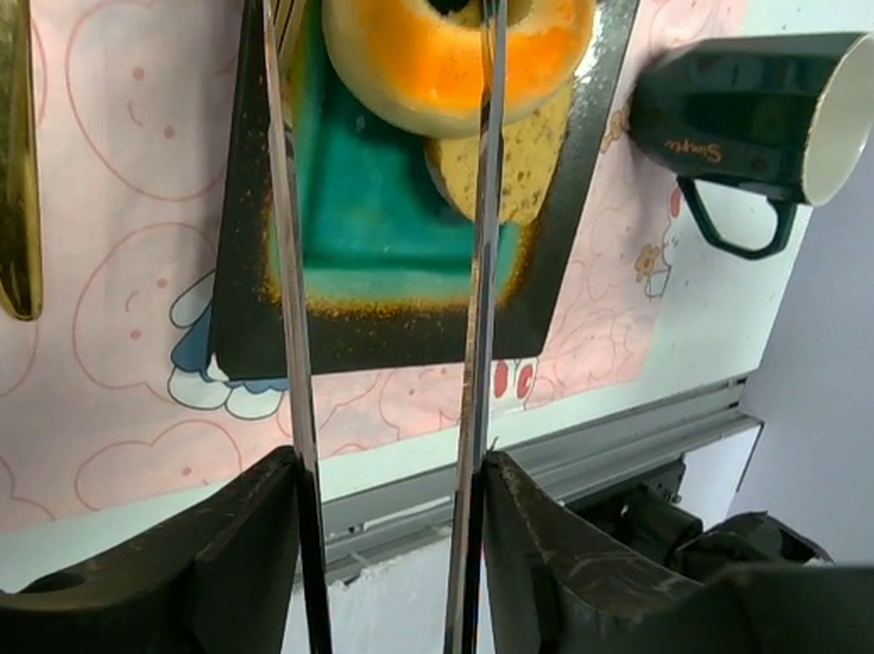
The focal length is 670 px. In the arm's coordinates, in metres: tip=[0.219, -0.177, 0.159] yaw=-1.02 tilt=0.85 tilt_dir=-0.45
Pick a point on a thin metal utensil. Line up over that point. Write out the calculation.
Thin metal utensil: at (467, 497)
Spot straight below the gripper: (131, 308)
Error right in the picture ≈ 0.009 m
Error up in the picture ≈ -0.005 m
Picture right, in the arm's axes = (cos(yaw), sin(yaw)) = (cos(-1.02), sin(-1.02)) = (0.523, -0.852)
Picture up, in the arm's axes = (-sin(yaw), cos(yaw)) = (0.852, 0.523)
Move = error right × picture right + error up × picture up = 0.009 × (0.523, -0.852) + (-0.005) × (0.852, 0.523) = (0.000, -0.010) m
Goal = tip + move = (0.219, -0.177) + (0.000, -0.010) = (0.219, -0.187) m
Distance to move = √(0.000² + (-0.010)²) = 0.010 m
Lined up already (within 0.02 m)? 0.010 < 0.02, so yes
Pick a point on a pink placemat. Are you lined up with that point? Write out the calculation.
Pink placemat: at (73, 413)
Spot straight below the gripper: (131, 308)
Error right in the picture ≈ -0.028 m
Error up in the picture ≈ -0.034 m
Picture right, in the arm's axes = (cos(yaw), sin(yaw)) = (cos(-1.02), sin(-1.02)) = (0.523, -0.852)
Picture up, in the arm's axes = (-sin(yaw), cos(yaw)) = (0.852, 0.523)
Move = error right × picture right + error up × picture up = -0.028 × (0.523, -0.852) + (-0.034) × (0.852, 0.523) = (-0.044, 0.006) m
Goal = tip + move = (0.219, -0.177) + (-0.044, 0.006) = (0.175, -0.171) m
Distance to move = √((-0.044)² + 0.006²) = 0.044 m
Lined up (within 0.02 m)? 0.044 ≥ 0.02, so no
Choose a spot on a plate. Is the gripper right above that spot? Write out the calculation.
Plate: at (387, 249)
Spot straight below the gripper: (131, 308)
Error right in the picture ≈ 0.115 m
Error up in the picture ≈ 0.003 m
Picture right, in the arm's axes = (cos(yaw), sin(yaw)) = (cos(-1.02), sin(-1.02)) = (0.523, -0.852)
Picture up, in the arm's axes = (-sin(yaw), cos(yaw)) = (0.852, 0.523)
Move = error right × picture right + error up × picture up = 0.115 × (0.523, -0.852) + 0.003 × (0.852, 0.523) = (0.063, -0.096) m
Goal = tip + move = (0.219, -0.177) + (0.063, -0.096) = (0.282, -0.273) m
Distance to move = √(0.063² + (-0.096)²) = 0.115 m
Lined up (within 0.02 m)? 0.115 ≥ 0.02, so no
